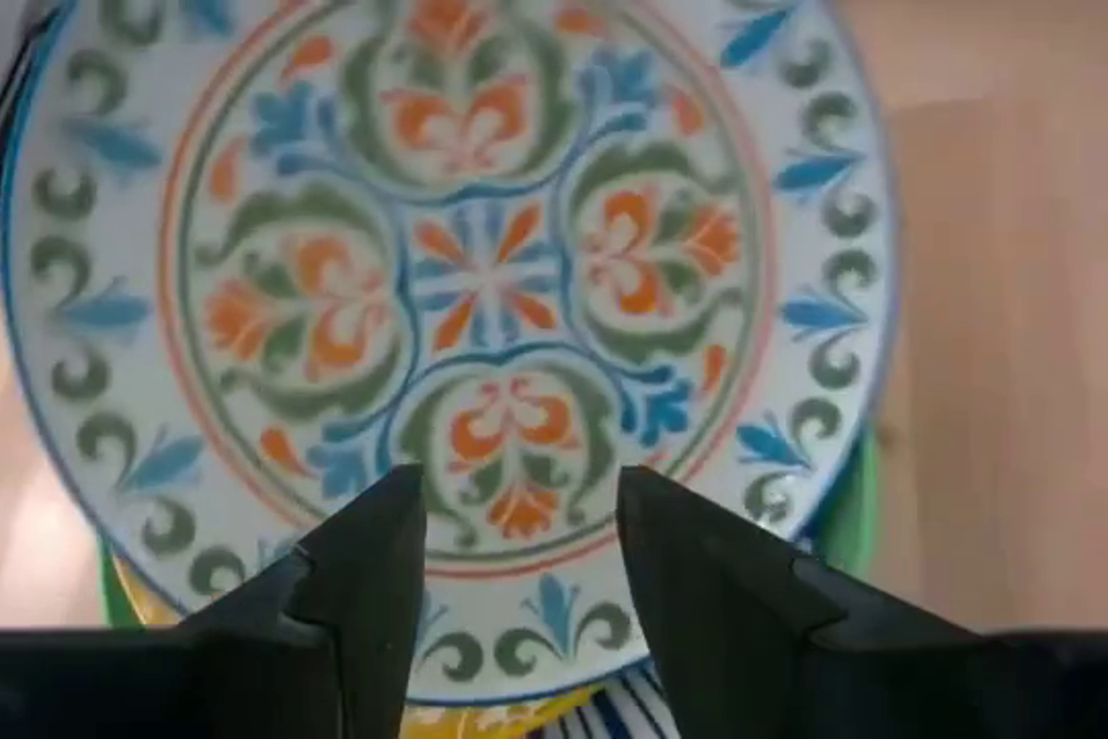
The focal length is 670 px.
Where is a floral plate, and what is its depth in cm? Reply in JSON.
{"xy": [458, 288], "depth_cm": 16.6}
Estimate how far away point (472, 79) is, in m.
0.16
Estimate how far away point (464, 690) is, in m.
0.17
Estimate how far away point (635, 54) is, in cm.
16.3
